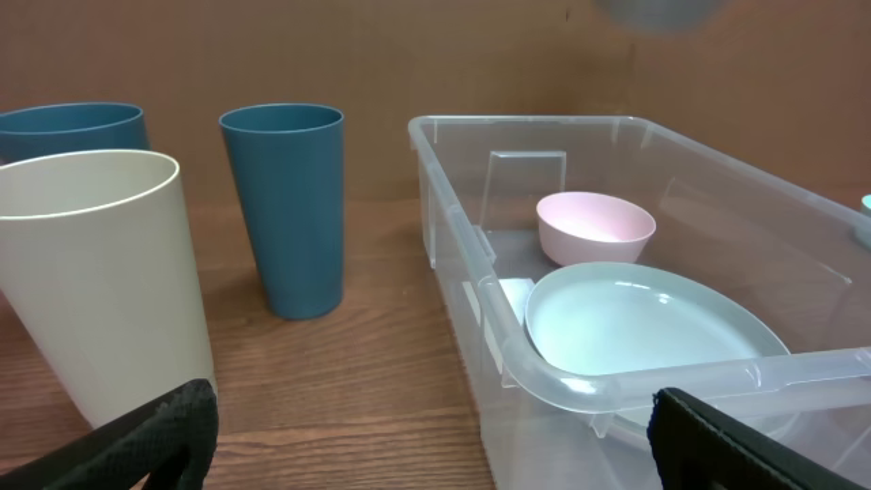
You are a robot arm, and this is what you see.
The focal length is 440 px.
The separation between the fingertips and the container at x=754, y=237 measures 37 centimeters.
